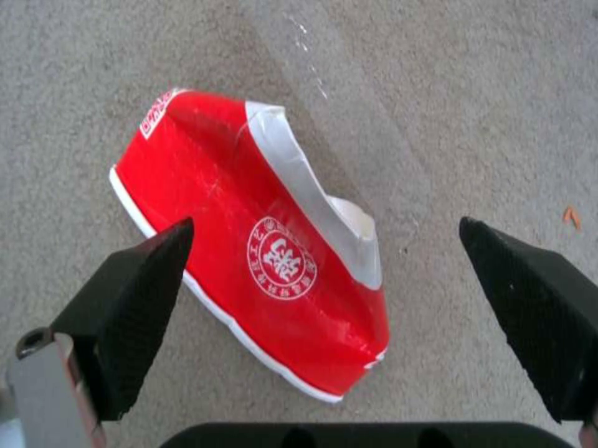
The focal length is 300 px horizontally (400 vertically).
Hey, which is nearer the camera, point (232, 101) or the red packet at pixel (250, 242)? That's point (232, 101).
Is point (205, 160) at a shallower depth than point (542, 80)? yes
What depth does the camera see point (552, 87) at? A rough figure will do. That's 27 centimetres.
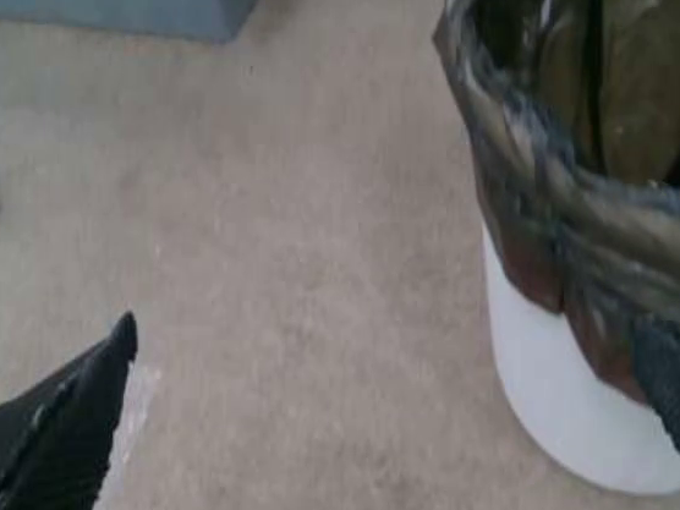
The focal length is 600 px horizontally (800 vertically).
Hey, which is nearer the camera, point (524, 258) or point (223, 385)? That's point (524, 258).
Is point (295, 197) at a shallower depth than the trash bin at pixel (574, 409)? no
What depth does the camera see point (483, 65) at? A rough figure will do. That's 29 centimetres.
